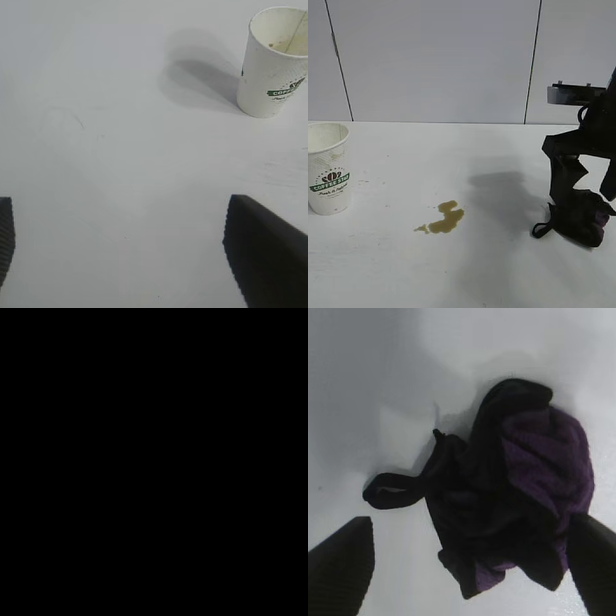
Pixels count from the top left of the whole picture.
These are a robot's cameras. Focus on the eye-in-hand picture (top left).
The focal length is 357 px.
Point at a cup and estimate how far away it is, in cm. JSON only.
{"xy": [281, 63], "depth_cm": 37.9}
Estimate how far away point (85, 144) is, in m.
0.448
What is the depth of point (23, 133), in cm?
45.9
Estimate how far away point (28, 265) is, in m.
0.360
